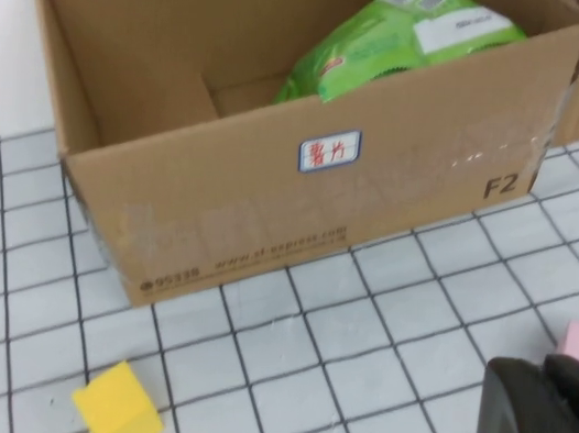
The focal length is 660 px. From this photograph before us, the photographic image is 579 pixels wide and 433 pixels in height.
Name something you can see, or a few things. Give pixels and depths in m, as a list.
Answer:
- green bag (403, 43): 0.390 m

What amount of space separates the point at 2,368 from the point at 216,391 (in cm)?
14.4

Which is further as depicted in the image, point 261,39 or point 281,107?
point 261,39

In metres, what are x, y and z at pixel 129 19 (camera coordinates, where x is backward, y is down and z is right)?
(-0.519, -0.153, -0.124)

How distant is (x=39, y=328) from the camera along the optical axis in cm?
45.4

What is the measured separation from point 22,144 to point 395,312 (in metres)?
0.35

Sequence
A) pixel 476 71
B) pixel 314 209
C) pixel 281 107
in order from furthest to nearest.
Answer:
pixel 314 209
pixel 476 71
pixel 281 107

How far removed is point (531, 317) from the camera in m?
0.45

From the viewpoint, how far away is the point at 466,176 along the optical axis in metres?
0.46

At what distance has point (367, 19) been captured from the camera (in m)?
0.43

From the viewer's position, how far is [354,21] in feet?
1.45

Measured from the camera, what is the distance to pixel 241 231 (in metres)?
0.42

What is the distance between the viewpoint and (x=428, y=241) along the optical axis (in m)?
0.49

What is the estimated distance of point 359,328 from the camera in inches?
17.54

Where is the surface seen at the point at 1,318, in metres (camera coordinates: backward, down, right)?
(-0.461, 0.071, -0.201)

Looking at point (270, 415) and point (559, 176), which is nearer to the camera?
point (270, 415)

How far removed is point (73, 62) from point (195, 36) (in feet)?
0.32

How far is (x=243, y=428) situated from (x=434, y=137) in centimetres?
21.4
